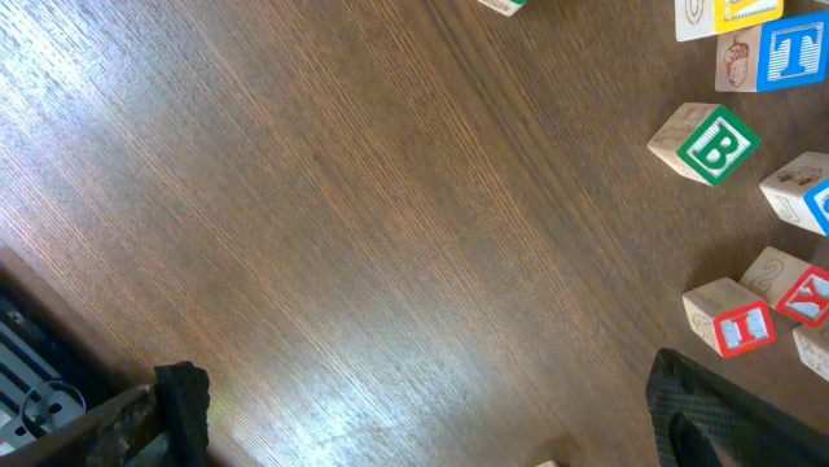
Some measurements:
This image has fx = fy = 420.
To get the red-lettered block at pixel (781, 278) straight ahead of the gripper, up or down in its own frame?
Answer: Down
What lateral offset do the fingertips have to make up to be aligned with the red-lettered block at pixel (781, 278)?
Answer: 0.212 m right
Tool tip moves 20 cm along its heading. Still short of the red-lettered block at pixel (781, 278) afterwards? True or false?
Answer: False
